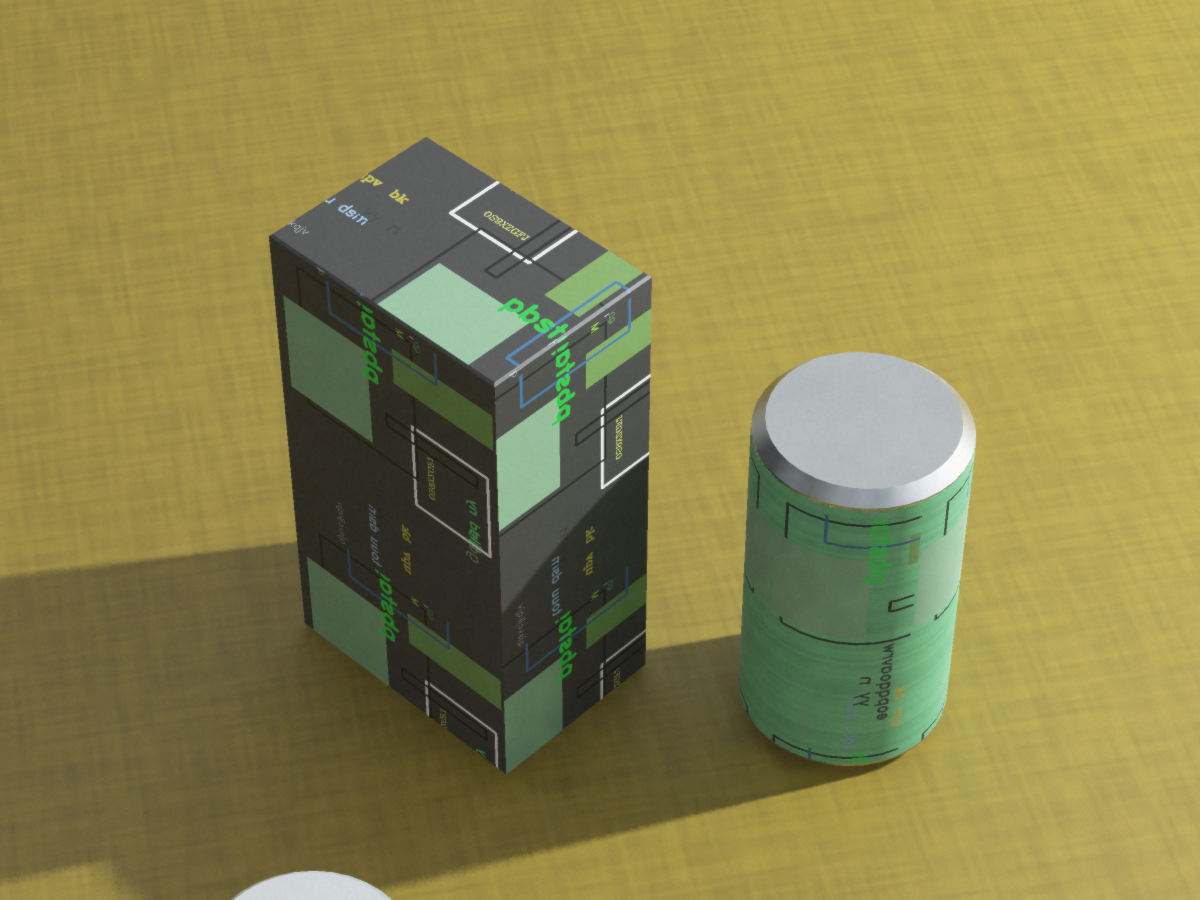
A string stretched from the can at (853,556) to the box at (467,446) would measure 11.8 centimeters.
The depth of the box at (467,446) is 91.1 centimeters.
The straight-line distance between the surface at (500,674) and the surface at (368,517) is 6.3 centimeters.
